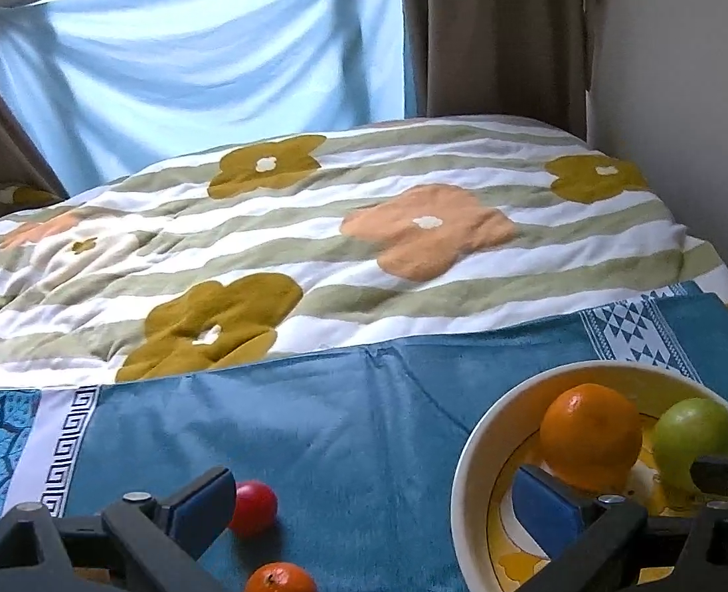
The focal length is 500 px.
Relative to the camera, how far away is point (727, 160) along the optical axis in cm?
79.0

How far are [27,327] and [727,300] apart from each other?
1192mm

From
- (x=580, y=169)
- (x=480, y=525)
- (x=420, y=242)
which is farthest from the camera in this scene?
(x=580, y=169)

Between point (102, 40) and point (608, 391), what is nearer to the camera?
point (608, 391)

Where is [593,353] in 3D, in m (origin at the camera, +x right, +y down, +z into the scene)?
(0.170, 0.039, 0.338)

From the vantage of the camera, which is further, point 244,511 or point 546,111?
point 546,111

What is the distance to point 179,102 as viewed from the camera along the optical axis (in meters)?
1.401

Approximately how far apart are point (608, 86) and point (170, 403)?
1.336 metres

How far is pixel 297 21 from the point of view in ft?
4.340

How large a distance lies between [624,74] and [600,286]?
77.5cm

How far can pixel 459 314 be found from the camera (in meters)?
0.689

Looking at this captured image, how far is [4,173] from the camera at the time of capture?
4.383ft

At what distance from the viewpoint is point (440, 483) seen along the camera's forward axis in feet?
0.884

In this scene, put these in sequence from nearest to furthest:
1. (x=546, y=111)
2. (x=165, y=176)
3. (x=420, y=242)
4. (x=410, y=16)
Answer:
(x=420, y=242) → (x=165, y=176) → (x=410, y=16) → (x=546, y=111)

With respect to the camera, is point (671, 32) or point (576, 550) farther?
point (671, 32)

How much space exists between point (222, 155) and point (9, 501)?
1.054 m

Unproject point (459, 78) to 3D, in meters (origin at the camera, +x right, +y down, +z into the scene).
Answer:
(0.268, -0.635, 1.316)

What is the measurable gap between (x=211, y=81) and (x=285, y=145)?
0.462m

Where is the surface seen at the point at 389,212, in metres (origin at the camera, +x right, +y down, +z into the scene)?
(0.046, -0.151, 0.891)

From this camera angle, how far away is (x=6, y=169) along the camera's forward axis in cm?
133.1

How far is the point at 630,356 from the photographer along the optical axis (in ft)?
1.083

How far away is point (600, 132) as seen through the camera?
1.278 m

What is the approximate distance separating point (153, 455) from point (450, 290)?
0.514 meters
